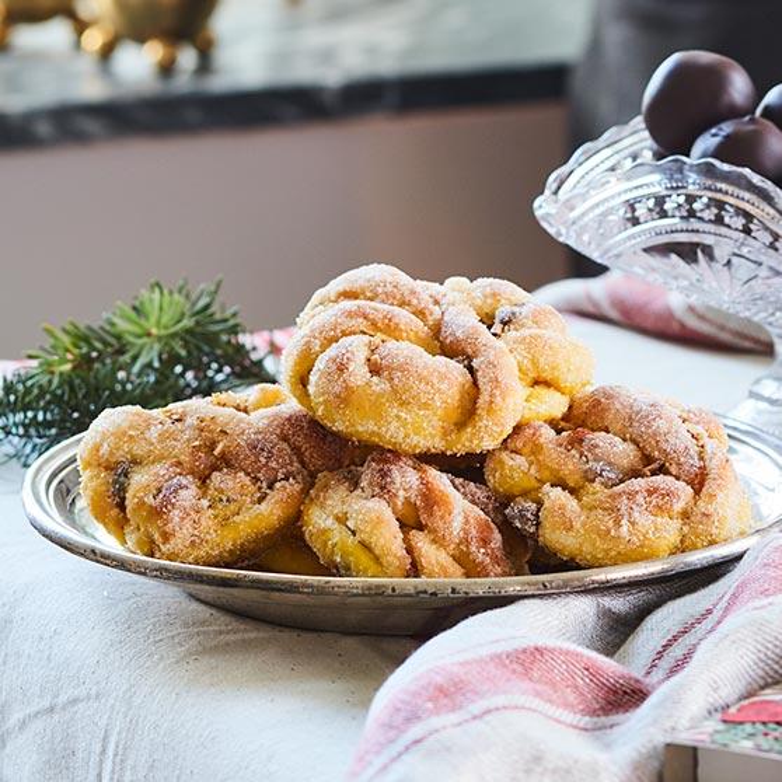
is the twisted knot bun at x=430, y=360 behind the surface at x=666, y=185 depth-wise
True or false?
false
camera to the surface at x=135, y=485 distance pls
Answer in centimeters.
77.2 centimeters
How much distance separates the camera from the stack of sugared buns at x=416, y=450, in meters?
0.759 meters
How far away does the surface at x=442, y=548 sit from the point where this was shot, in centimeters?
74.9 centimeters
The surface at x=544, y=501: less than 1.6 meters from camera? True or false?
true
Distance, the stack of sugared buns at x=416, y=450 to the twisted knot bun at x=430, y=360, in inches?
1.2 inches
